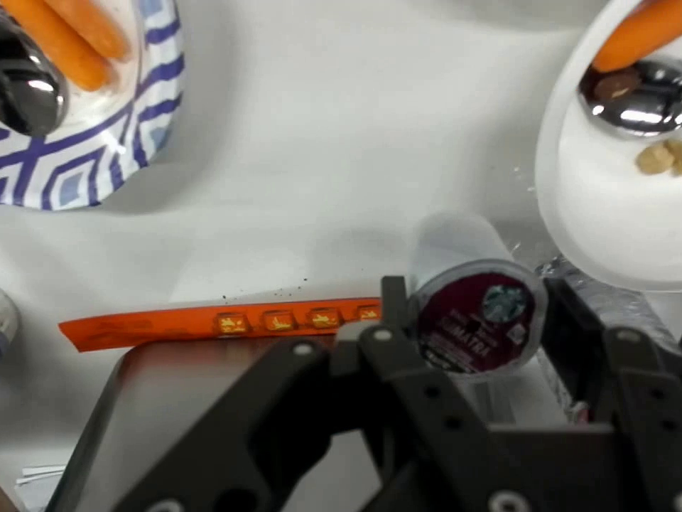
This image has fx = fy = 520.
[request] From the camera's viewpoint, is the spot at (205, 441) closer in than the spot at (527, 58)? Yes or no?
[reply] yes
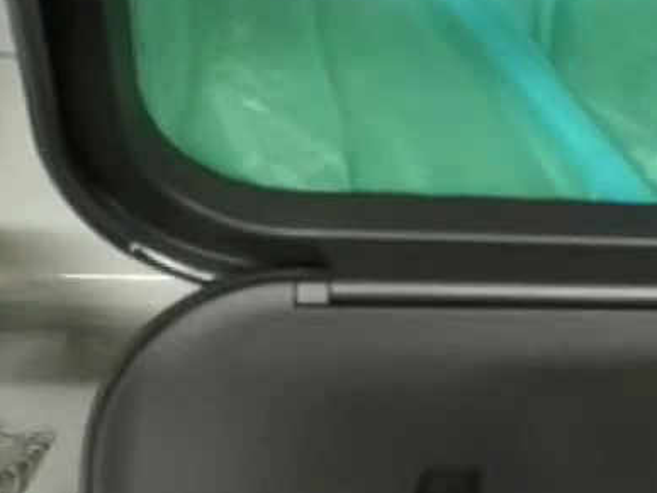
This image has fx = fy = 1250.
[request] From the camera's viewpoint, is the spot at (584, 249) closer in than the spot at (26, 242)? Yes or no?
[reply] yes
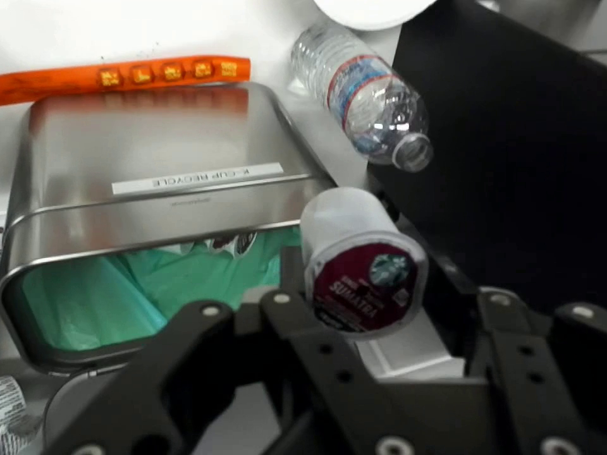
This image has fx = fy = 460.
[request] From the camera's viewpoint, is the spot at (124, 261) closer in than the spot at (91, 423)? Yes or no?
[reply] no
